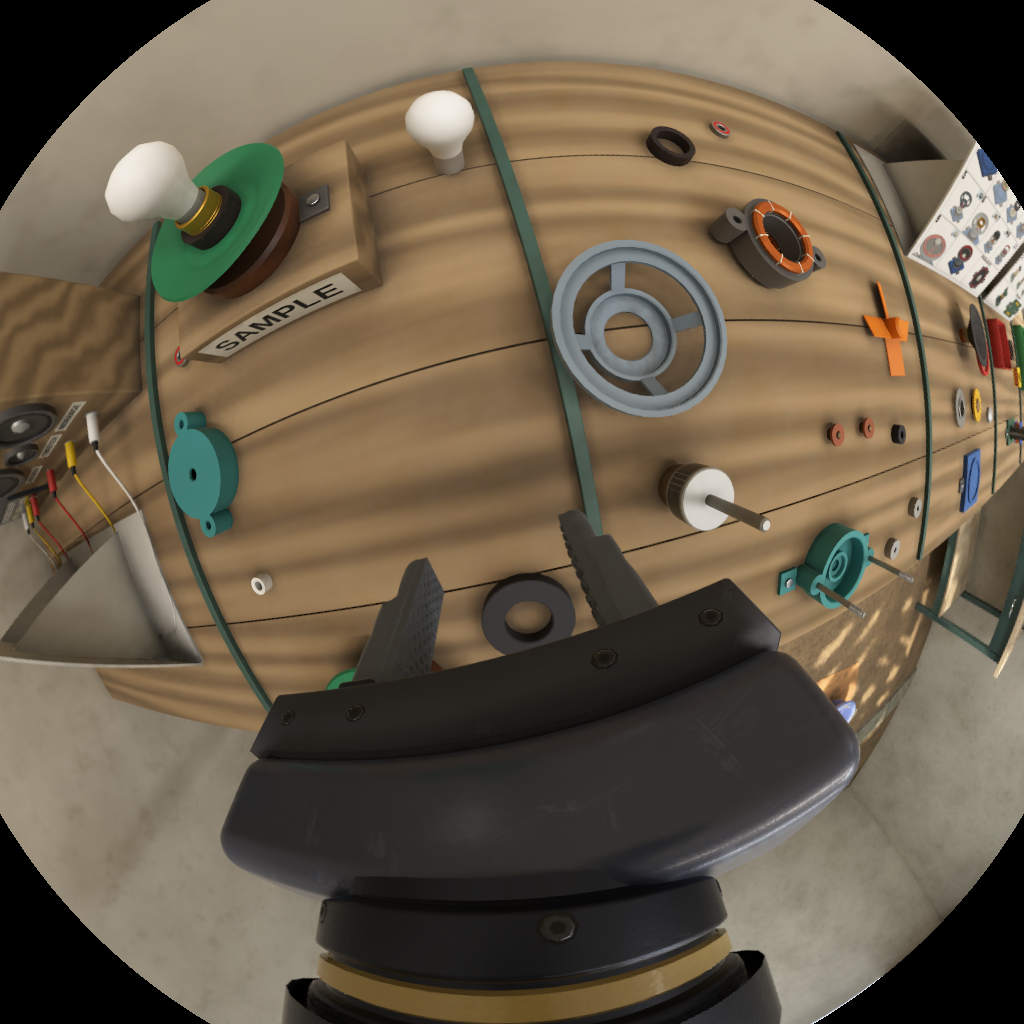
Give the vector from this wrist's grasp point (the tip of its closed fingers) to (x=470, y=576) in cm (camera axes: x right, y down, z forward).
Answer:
(-2.5, 2.9, 10.5)

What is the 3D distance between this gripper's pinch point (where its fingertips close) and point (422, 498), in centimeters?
11.0

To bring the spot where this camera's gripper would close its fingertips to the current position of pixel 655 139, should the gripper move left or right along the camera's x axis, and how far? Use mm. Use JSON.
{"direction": "right", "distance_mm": 123}

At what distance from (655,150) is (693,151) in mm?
35

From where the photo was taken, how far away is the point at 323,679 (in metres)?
0.29

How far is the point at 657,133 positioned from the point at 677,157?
0.03 metres

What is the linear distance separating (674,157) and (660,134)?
34 millimetres

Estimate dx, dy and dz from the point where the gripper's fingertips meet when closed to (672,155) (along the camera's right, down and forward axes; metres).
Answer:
(0.136, -0.307, 0.010)

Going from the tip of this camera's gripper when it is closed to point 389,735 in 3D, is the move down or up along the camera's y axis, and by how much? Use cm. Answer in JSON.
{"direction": "down", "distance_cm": 2.1}

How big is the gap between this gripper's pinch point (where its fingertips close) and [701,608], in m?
0.10

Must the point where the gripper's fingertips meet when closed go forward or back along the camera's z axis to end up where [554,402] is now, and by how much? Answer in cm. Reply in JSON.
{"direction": "forward", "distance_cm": 7.6}

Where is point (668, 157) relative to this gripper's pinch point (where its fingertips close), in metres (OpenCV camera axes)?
(0.134, -0.308, 0.014)

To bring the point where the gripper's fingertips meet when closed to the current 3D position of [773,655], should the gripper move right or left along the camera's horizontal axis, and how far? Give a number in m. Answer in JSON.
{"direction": "right", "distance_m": 0.047}

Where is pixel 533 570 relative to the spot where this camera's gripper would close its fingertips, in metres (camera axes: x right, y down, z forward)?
(0.022, 0.024, 0.104)

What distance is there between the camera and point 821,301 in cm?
20.3

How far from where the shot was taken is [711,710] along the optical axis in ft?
0.13

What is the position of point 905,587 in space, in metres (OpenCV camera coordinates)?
(2.469, 0.474, 1.223)

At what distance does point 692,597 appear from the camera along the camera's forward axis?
0.06m

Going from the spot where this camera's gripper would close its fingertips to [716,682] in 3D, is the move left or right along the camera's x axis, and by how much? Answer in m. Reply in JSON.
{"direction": "right", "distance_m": 0.037}

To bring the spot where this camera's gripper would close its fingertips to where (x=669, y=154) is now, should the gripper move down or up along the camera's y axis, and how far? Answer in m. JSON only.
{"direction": "up", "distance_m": 0.308}
